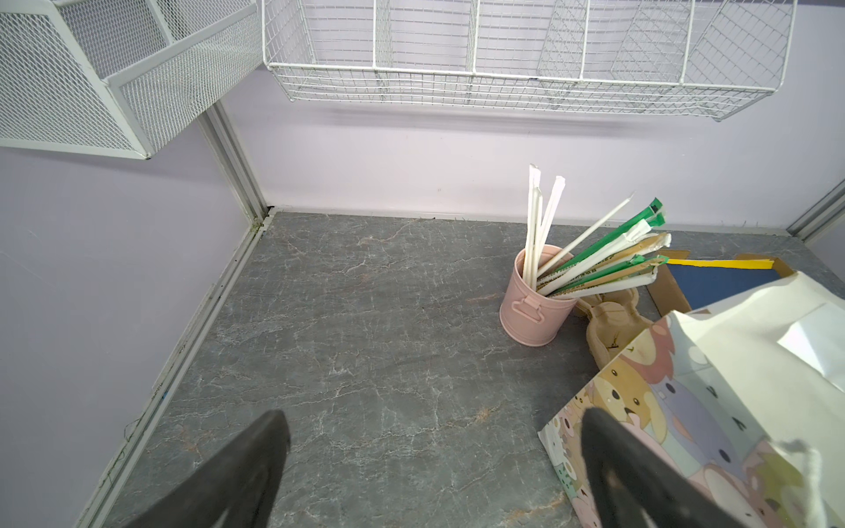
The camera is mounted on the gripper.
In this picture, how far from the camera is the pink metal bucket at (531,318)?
40.5 cm
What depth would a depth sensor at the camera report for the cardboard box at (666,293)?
48.2 cm
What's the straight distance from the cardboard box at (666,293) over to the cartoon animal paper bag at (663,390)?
37.0 cm
